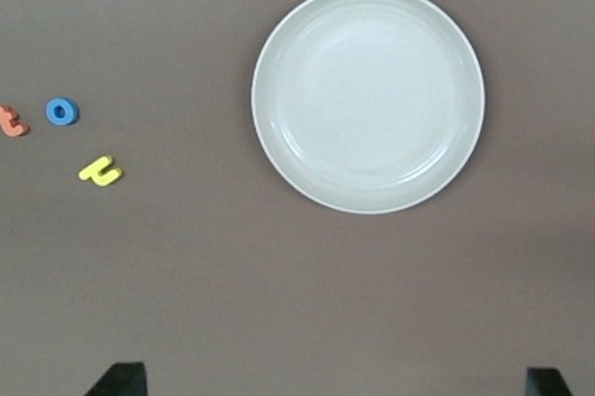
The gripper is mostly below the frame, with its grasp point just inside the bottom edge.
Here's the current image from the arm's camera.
From the tips of the fingers, how far forward along the approach axis is the beige plate seen at (366,97) in m? Round it. 0.42 m
wrist cam: the beige plate seen at (366,97) above or below the jaws' center line, how far
Answer in m. Round it. Up 0.06 m
